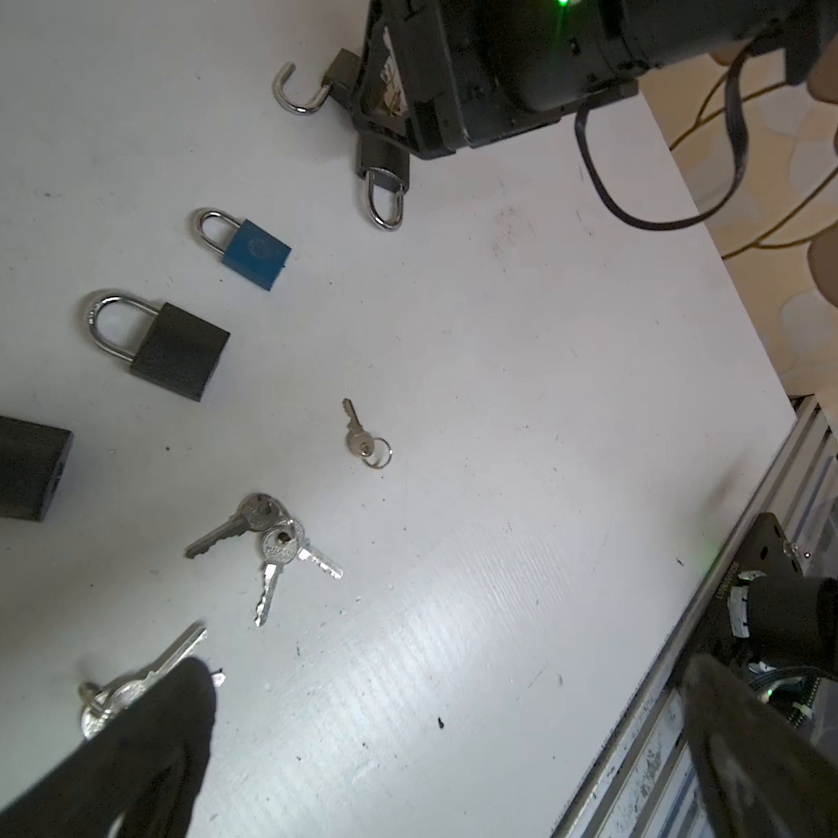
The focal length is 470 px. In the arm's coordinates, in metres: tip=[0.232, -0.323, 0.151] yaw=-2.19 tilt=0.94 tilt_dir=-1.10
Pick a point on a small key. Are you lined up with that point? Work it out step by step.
Small key: pixel (259, 513)
Where the gripper would land, going straight down: (278, 638)
Error right in the picture ≈ -0.015 m
Error up in the picture ≈ 0.050 m
Picture right, in the arm's axes = (cos(yaw), sin(yaw)) = (cos(-2.19), sin(-2.19)) = (-0.580, -0.814)
Picture up, in the arm's axes = (-sin(yaw), cos(yaw)) = (0.814, -0.580)
Move = error right × picture right + error up × picture up = -0.015 × (-0.580, -0.814) + 0.050 × (0.814, -0.580) = (0.049, -0.017) m
Target = tip + move = (0.232, -0.323) + (0.049, -0.017) = (0.281, -0.340) m
Distance to move = √(0.049² + (-0.017)²) = 0.052 m
Lined up (within 0.02 m)? 0.052 ≥ 0.02, so no
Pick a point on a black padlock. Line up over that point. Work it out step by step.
Black padlock: pixel (380, 158)
Where the gripper would land, going straight down: (278, 638)
Error right in the picture ≈ 0.026 m
Error up in the picture ≈ 0.246 m
Picture right, in the arm's axes = (cos(yaw), sin(yaw)) = (cos(-2.19), sin(-2.19)) = (-0.580, -0.814)
Picture up, in the arm's axes = (-sin(yaw), cos(yaw)) = (0.814, -0.580)
Move = error right × picture right + error up × picture up = 0.026 × (-0.580, -0.814) + 0.246 × (0.814, -0.580) = (0.185, -0.164) m
Target = tip + move = (0.232, -0.323) + (0.185, -0.164) = (0.417, -0.487) m
Distance to move = √(0.185² + (-0.164)²) = 0.247 m
Already lined up (within 0.02 m)? 0.247 ≥ 0.02, so no
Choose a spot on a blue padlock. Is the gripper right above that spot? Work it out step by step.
Blue padlock: pixel (254, 251)
Where the gripper would land, going straight down: (278, 638)
Error right in the picture ≈ -0.033 m
Error up in the picture ≈ 0.164 m
Picture right, in the arm's axes = (cos(yaw), sin(yaw)) = (cos(-2.19), sin(-2.19)) = (-0.580, -0.814)
Picture up, in the arm's axes = (-sin(yaw), cos(yaw)) = (0.814, -0.580)
Move = error right × picture right + error up × picture up = -0.033 × (-0.580, -0.814) + 0.164 × (0.814, -0.580) = (0.153, -0.068) m
Target = tip + move = (0.232, -0.323) + (0.153, -0.068) = (0.385, -0.391) m
Distance to move = √(0.153² + (-0.068)²) = 0.167 m
Lined up (within 0.02 m)? 0.167 ≥ 0.02, so no
